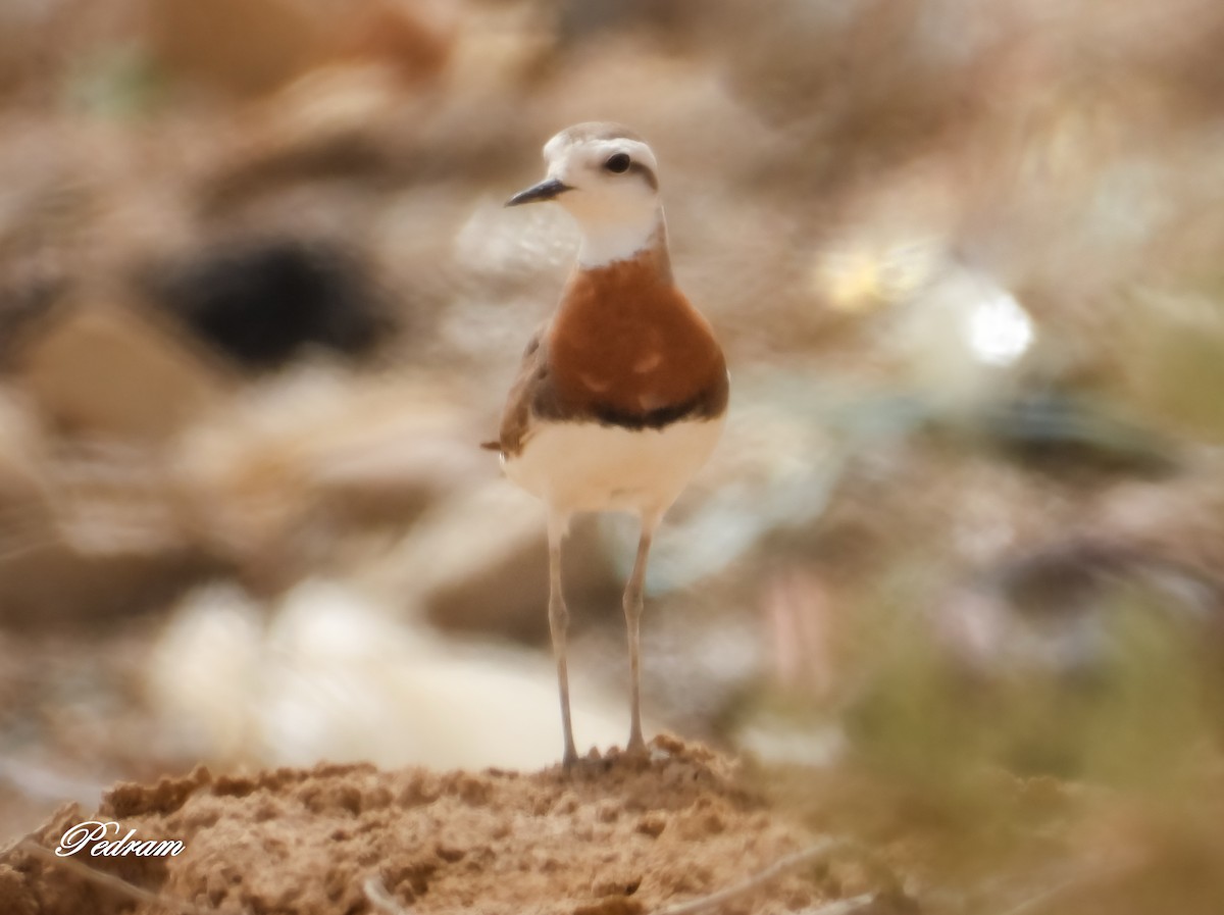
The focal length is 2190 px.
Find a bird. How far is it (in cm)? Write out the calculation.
Location: (611, 376)
Edges: (571, 763), (616, 128)
Size in the image = √((616 − 571)² + (763 − 128)²) = 637 px
Actual size ≈ 20.0 cm
Depth = focal length × actual size / size in the image = 2190 × 20.0 / 637 = 68.8 cm
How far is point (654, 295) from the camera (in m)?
0.69
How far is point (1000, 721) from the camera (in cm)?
39.1
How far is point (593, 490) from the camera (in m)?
0.70
